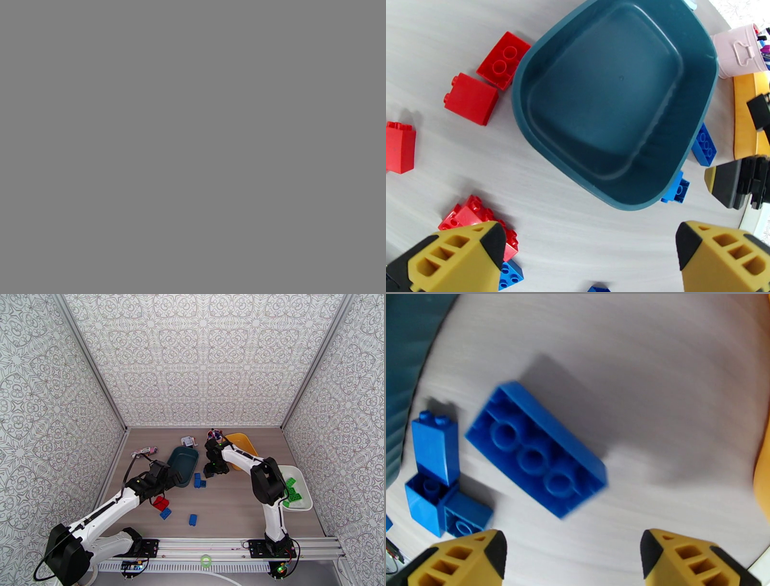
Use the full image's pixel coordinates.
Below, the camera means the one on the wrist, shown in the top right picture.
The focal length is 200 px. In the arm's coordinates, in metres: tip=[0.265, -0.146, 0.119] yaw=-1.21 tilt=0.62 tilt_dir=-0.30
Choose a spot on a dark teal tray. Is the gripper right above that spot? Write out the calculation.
Dark teal tray: at (616, 96)
Going straight down, the gripper lands at: (539, 190)
Error right in the image ~ 0.086 m
Error up in the image ~ 0.101 m
Image right, in the arm's axes = (cos(yaw), sin(yaw)) = (cos(-1.21), sin(-1.21)) = (0.353, -0.936)
Image up, in the arm's axes = (-sin(yaw), cos(yaw)) = (0.936, 0.353)
Move = error right * image right + error up * image up = 0.086 * (0.353, -0.936) + 0.101 * (0.936, 0.353) = (0.125, -0.045) m
Target = tip + move = (0.265, -0.146) + (0.125, -0.045) = (0.390, -0.191) m
Distance to move = sqrt(0.125**2 + (-0.045)**2) = 0.133 m
Lined up (within 0.02 m)? 0.133 >= 0.02, so no
